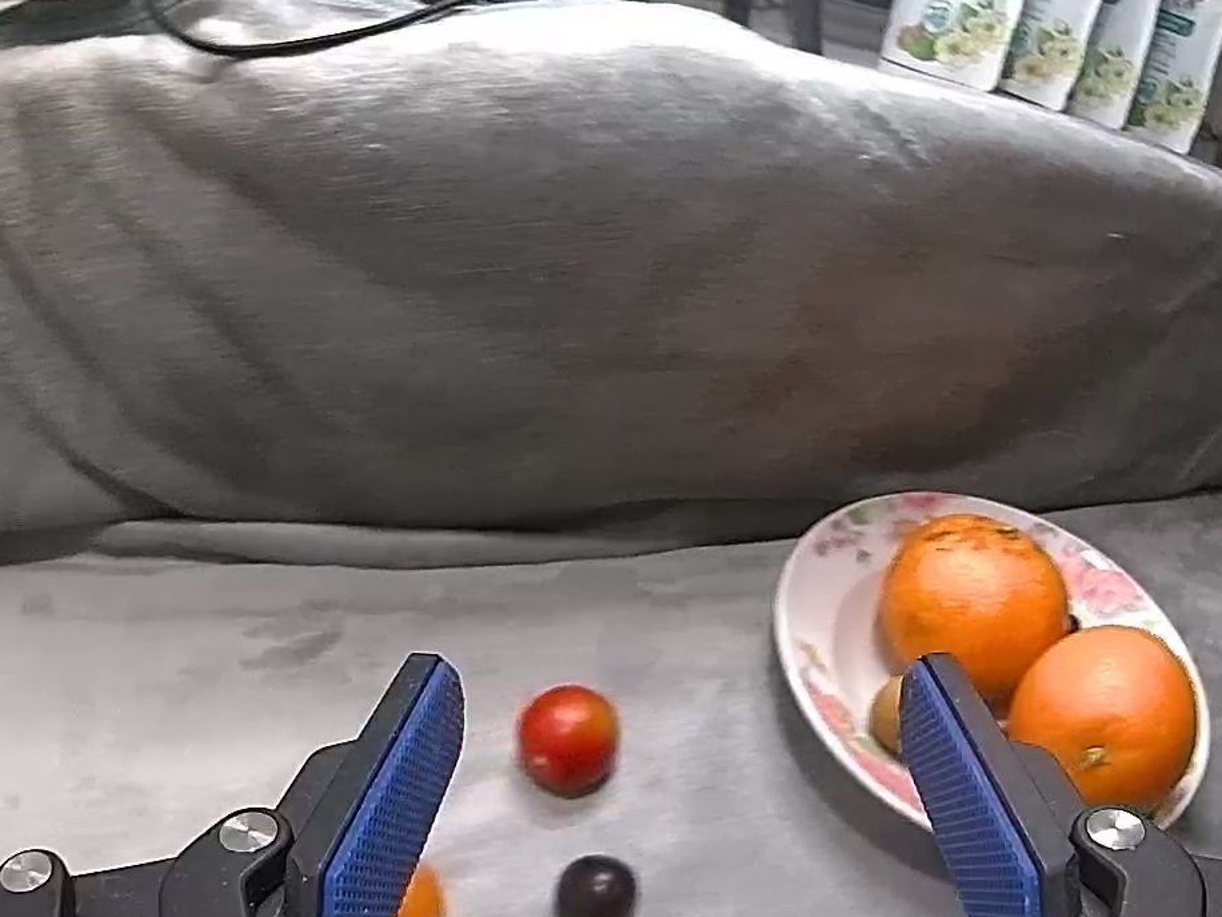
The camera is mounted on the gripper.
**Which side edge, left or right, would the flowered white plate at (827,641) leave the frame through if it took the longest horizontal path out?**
left

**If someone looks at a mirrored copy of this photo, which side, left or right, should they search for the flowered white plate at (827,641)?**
left

